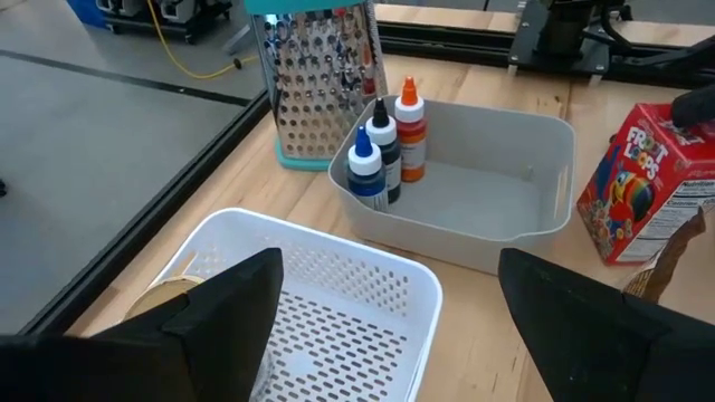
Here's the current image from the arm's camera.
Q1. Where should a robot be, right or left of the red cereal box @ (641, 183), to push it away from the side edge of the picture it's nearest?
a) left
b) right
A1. b

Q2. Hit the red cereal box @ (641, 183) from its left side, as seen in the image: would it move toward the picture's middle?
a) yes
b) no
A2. b

